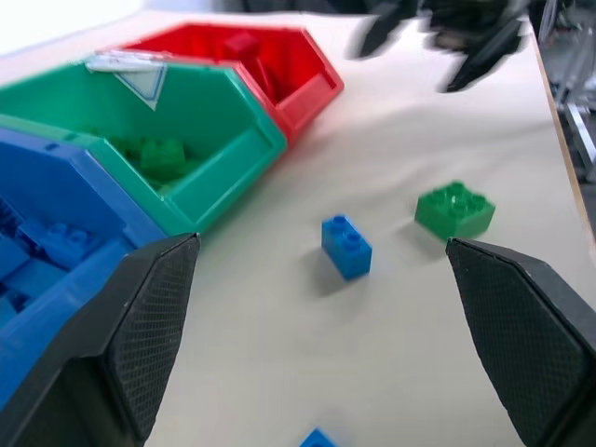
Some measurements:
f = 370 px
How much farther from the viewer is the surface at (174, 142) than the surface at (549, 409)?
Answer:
9.2 in.
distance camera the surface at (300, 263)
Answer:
8.7 in.
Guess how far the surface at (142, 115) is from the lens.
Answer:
12.1 in.
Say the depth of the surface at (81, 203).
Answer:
7.3 in.
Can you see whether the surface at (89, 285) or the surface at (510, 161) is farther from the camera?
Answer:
The surface at (510, 161).
